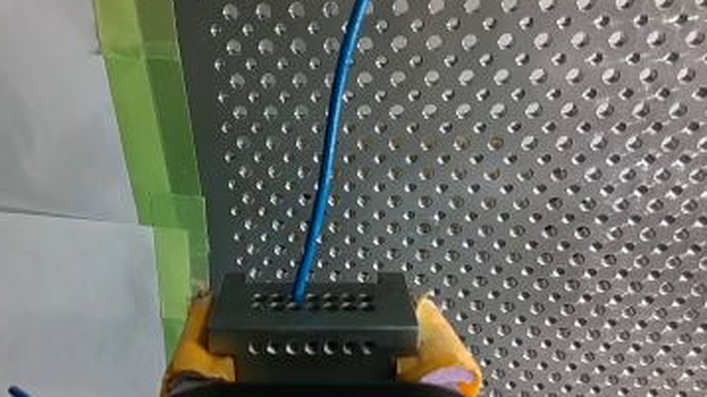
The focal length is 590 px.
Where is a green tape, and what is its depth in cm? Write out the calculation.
Position in the image: (151, 135)
Edge pixels: (130, 176), (197, 166)
Apparent span = sqrt((197 - 130)**2 + (176 - 166)**2) = 68 px
True span ~ 4.9 cm
Depth = focal length * true span / apparent span = 590 * 4.9 / 68 = 42.5 cm
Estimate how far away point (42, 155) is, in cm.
42.0
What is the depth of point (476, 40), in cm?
34.4
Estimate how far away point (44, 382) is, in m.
0.54
